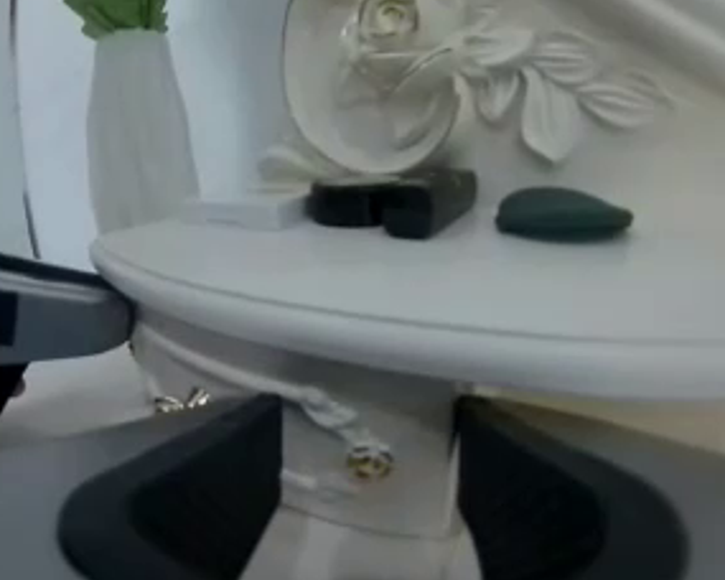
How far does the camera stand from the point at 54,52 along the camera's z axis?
1.518 ft

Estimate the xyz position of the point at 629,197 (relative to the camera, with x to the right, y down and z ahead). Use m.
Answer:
(0.123, -0.038, 0.151)

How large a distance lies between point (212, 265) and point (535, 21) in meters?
0.176

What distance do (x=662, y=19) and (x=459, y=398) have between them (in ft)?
0.542

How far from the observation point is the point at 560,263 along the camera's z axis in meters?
0.111

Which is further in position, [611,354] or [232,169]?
[232,169]

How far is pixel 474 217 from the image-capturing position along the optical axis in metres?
0.170

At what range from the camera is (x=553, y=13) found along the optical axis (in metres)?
0.135

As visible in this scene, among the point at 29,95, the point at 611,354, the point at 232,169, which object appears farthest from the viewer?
the point at 29,95

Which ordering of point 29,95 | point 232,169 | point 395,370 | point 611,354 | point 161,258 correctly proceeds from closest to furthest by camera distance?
point 611,354 < point 395,370 < point 161,258 < point 232,169 < point 29,95

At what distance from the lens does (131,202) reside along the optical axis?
0.676 feet

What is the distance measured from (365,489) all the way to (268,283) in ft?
0.225

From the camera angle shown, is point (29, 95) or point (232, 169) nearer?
point (232, 169)

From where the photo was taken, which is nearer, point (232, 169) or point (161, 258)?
point (161, 258)

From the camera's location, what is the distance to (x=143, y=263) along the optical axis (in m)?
0.130

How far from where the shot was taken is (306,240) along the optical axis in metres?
0.148

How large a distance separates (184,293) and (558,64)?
179 millimetres

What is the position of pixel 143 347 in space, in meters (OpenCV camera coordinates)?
(-0.083, 0.024, 0.139)

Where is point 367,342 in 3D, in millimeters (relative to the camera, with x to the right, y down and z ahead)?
(1, 12, 86)

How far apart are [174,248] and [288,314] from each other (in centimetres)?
8.0

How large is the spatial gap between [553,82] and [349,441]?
169 millimetres

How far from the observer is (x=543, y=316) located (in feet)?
0.270

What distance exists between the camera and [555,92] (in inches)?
5.85
